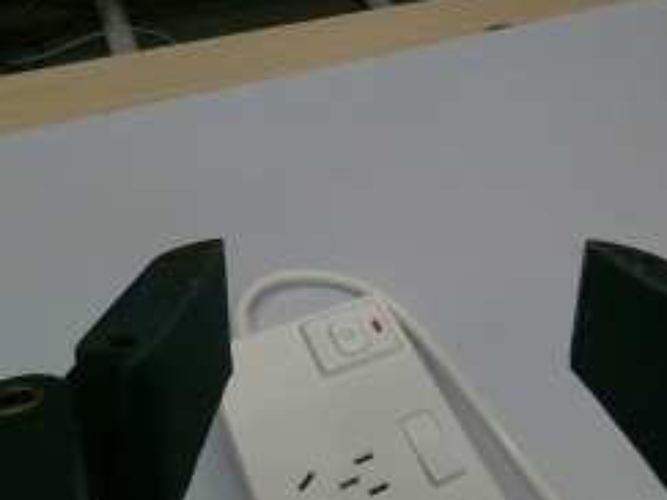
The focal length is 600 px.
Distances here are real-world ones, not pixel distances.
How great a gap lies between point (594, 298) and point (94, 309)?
25.6cm

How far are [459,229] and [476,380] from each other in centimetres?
9.9

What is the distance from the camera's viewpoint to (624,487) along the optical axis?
0.245m

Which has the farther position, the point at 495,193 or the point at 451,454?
the point at 495,193

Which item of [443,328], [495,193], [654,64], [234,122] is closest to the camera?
[443,328]

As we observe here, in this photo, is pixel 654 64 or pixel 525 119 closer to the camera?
pixel 525 119

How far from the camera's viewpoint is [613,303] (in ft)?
0.305

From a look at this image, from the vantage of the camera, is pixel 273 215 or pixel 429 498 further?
pixel 273 215

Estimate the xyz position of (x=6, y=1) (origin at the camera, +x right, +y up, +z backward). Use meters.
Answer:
(-0.901, 0.686, -1.718)

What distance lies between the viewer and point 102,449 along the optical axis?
74 millimetres

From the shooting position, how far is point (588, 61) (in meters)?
0.467

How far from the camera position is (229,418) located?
0.234 m

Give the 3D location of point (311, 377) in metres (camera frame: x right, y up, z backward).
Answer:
(-0.009, -0.053, -0.247)

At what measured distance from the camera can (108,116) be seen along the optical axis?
0.395m

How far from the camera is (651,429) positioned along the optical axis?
0.275 ft

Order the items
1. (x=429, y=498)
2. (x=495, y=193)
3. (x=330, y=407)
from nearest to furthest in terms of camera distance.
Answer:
(x=429, y=498) < (x=330, y=407) < (x=495, y=193)

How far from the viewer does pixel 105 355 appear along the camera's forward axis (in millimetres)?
73

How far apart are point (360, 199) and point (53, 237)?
0.170 meters

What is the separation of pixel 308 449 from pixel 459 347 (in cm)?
9.8

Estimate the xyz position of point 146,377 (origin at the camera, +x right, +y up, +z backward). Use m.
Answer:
(-0.023, -0.016, -0.073)

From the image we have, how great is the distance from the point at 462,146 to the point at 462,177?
2.9 centimetres

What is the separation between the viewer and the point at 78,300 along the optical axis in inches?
11.77

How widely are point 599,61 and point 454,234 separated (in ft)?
0.781
